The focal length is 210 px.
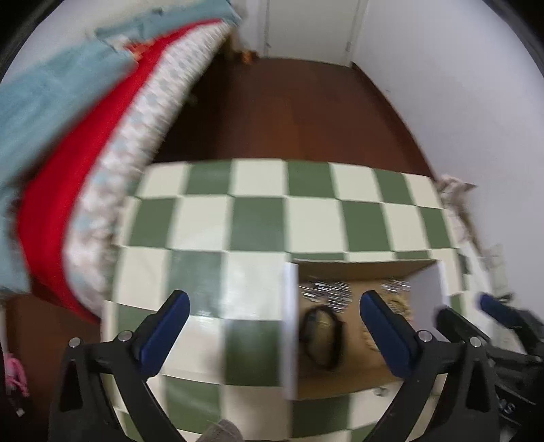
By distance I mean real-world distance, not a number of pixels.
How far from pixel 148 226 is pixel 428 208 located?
0.451m

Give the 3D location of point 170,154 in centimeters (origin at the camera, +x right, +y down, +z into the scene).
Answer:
(-50.3, -37.1, 87.5)

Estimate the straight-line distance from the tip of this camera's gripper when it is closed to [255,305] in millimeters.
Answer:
105

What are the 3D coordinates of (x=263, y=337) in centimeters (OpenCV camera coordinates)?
(-1.1, 11.6, 20.6)

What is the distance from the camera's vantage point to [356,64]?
143.6 cm

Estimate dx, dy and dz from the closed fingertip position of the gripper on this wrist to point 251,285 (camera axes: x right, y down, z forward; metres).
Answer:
(-0.025, 0.027, 0.100)

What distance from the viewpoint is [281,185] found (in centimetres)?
29.0

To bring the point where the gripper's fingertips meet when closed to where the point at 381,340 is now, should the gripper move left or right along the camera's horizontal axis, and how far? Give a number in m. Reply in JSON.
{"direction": "right", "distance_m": 0.050}

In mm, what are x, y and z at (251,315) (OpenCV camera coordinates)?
(-24, 93, 216)

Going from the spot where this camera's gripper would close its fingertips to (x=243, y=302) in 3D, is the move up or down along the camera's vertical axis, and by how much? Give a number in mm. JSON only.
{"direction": "down", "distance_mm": 45}

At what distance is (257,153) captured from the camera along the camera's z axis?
0.894m

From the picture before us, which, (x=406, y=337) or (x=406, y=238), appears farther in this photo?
(x=406, y=238)

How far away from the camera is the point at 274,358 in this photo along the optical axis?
0.645ft

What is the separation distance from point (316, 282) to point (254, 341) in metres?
0.097

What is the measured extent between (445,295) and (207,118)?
4.010ft

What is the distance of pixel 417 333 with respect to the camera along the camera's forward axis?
63mm

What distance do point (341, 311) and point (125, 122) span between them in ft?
1.754

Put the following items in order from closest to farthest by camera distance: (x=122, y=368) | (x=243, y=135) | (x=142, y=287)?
(x=122, y=368), (x=142, y=287), (x=243, y=135)

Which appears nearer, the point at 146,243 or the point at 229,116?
the point at 146,243

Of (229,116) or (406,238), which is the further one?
(229,116)

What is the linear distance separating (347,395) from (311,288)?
14.6 cm

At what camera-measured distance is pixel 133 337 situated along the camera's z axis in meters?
0.062

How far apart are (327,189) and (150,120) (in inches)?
16.16

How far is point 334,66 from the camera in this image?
4.941ft

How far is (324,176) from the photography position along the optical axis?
0.991ft

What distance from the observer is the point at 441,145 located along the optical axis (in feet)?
2.449

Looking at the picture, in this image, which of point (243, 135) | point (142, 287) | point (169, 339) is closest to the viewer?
point (169, 339)
